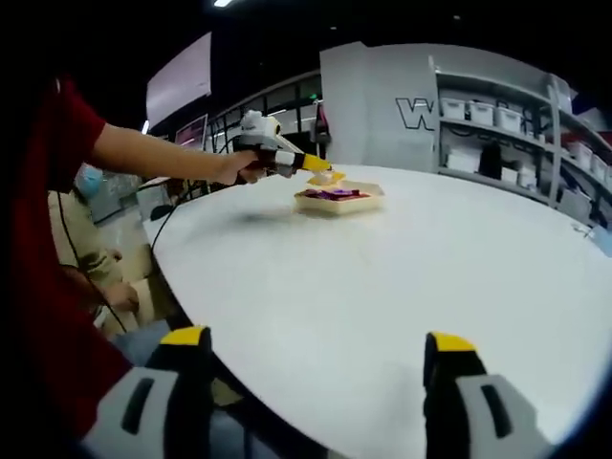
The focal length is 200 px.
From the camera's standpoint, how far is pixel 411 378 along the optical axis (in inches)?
4.06

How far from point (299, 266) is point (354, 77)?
294.4 cm

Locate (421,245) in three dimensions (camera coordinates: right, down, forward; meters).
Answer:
(0.159, 0.010, 0.268)

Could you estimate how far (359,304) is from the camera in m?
0.18

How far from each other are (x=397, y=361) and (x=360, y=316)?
0.180ft

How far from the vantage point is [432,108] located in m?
1.82

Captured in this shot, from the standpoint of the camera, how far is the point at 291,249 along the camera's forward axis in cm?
28.3

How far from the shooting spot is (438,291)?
0.586ft

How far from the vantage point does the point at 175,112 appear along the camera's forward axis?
0.62 metres

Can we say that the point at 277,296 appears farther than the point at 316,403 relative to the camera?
Yes

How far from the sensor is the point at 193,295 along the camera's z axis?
0.646ft

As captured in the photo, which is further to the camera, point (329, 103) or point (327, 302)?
point (329, 103)

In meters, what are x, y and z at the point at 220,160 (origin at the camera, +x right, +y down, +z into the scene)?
(-0.179, -0.151, 0.334)

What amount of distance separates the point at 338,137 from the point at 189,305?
2.87m

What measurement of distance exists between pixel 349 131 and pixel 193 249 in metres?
2.73

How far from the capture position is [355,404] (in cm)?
9.3

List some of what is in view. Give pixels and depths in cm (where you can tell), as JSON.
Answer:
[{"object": "big white round table", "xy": [402, 277], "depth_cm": 20.8}, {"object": "red sleeve", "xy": [66, 143]}]

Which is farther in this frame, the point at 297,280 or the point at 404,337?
the point at 297,280
